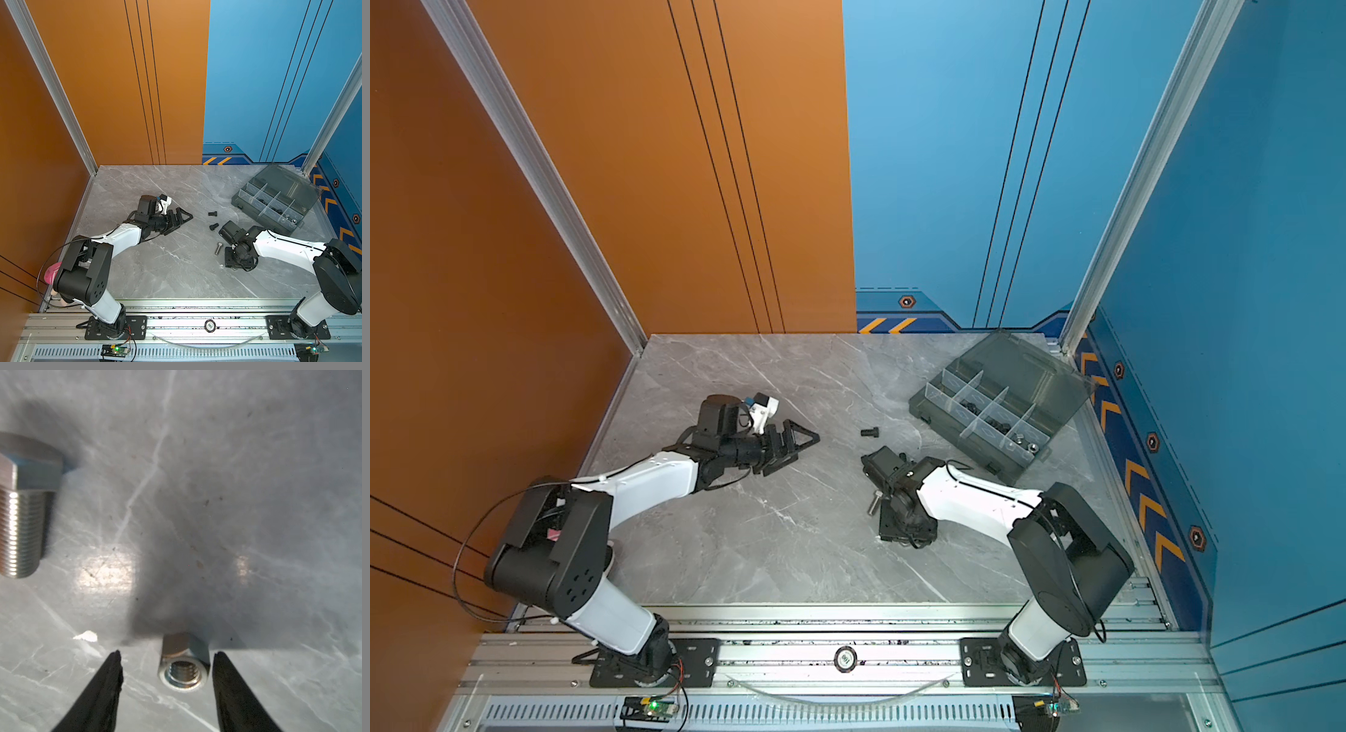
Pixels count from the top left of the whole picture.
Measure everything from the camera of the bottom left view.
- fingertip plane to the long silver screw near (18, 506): 7 millimeters.
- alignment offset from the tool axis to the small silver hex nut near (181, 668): Right: 8 millimeters and down: 8 millimeters.
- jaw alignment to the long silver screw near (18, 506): Left: 50 millimeters and up: 68 millimeters.
